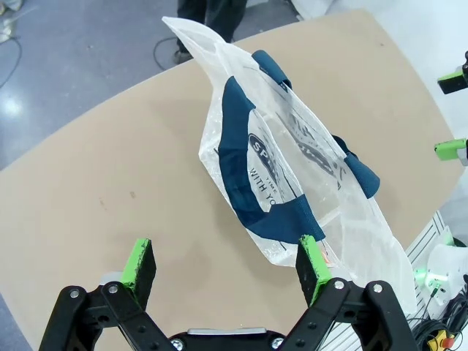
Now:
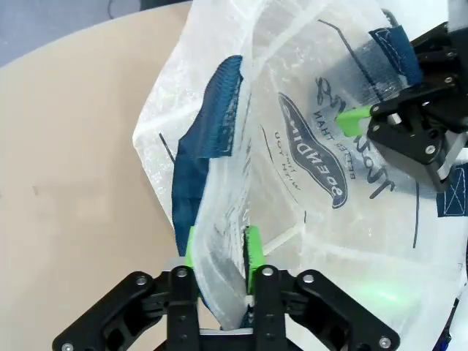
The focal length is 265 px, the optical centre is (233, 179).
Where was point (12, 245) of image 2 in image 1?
[111, 236]
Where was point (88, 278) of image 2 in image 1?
[174, 257]
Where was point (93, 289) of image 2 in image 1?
[178, 266]
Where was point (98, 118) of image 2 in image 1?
[176, 140]
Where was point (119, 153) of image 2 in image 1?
[195, 163]
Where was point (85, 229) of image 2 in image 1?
[172, 219]
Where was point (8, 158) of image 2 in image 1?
[107, 172]
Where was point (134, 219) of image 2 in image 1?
[210, 210]
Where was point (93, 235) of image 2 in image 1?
[179, 223]
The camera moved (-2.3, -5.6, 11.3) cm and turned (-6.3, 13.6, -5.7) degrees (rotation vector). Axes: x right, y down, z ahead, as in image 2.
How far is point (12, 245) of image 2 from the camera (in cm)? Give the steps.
Match in image 1: (111, 236)
Lens distortion: too large to triangulate
Depth by eye ~ 24.9 cm
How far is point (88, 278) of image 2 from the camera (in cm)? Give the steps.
Match in image 1: (174, 257)
Lens distortion: too large to triangulate
Depth by eye ~ 28.8 cm
